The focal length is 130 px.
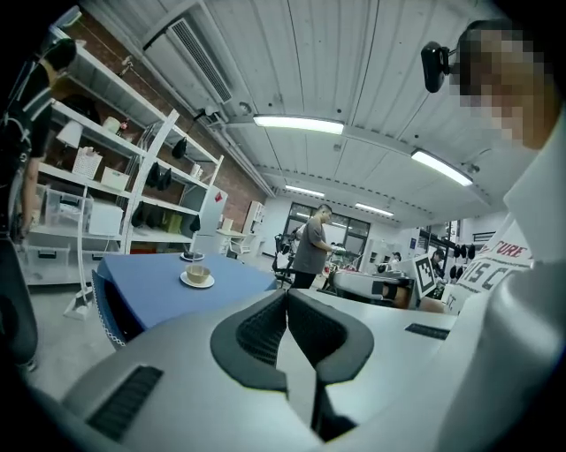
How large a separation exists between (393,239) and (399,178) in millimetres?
3579

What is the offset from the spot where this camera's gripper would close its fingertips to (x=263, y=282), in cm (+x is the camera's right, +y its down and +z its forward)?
(-12.3, 29.9, 64.2)

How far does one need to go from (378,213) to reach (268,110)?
498.3 cm

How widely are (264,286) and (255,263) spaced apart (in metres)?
3.376

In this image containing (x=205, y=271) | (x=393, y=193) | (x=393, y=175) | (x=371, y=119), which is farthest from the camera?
(x=393, y=193)

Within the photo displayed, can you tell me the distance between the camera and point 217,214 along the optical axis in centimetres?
220.0

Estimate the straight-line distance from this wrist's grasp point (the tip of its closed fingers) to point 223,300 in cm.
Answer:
49.0

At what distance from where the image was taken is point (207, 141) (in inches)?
82.51

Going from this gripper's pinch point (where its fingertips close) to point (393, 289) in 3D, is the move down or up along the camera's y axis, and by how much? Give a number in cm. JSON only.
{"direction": "down", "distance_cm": 4.4}

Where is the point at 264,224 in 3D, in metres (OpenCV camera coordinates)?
(-0.765, 0.031, 5.473)

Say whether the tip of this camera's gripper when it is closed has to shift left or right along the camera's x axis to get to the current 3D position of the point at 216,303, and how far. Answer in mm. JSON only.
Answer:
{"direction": "left", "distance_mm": 257}

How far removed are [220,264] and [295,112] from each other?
2.182 m

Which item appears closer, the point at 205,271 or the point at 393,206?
the point at 205,271

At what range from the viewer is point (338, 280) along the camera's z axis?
170 mm

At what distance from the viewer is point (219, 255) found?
3.182ft

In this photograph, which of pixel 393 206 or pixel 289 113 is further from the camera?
pixel 393 206

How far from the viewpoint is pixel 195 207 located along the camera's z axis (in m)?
1.835

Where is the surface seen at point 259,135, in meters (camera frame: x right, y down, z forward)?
(-0.488, -1.817, 2.424)

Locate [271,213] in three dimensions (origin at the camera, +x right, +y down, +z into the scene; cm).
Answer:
(-47.3, -44.5, 548.2)

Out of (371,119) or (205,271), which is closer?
(205,271)

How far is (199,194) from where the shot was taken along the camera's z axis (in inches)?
73.10

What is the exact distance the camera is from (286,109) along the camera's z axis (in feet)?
5.314

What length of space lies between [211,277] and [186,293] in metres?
0.179

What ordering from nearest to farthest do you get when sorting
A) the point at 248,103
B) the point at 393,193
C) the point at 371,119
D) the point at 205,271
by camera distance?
the point at 205,271 → the point at 371,119 → the point at 248,103 → the point at 393,193

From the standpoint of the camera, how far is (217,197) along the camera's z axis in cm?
207.7

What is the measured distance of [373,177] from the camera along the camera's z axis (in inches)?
102.53

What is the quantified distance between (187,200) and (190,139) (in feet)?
3.308
